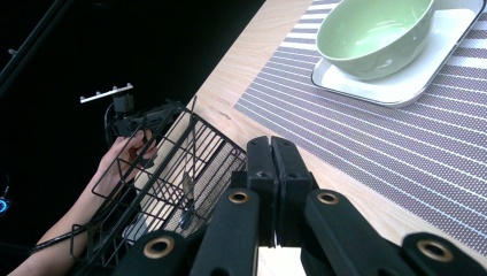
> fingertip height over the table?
17.7cm
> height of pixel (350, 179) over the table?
0.0cm
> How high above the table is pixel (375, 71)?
3.5cm
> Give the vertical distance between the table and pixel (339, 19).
5.5cm
